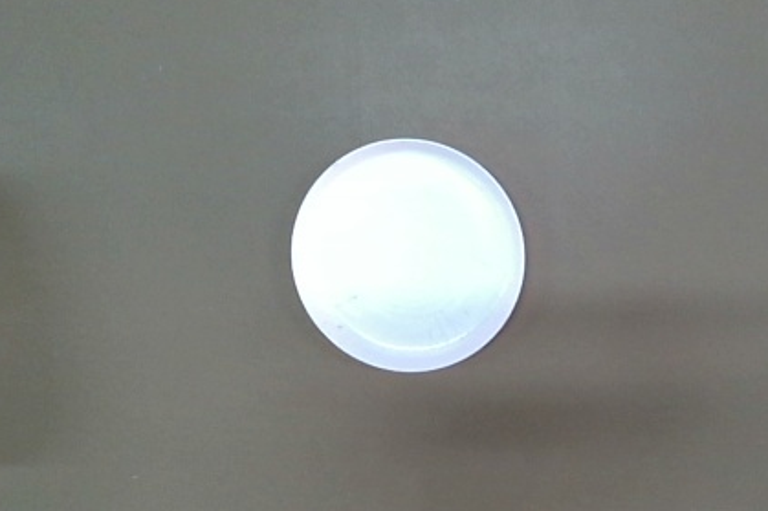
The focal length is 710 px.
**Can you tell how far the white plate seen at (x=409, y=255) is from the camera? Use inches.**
22.4 inches

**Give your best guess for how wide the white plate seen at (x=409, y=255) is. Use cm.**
18.7 centimeters

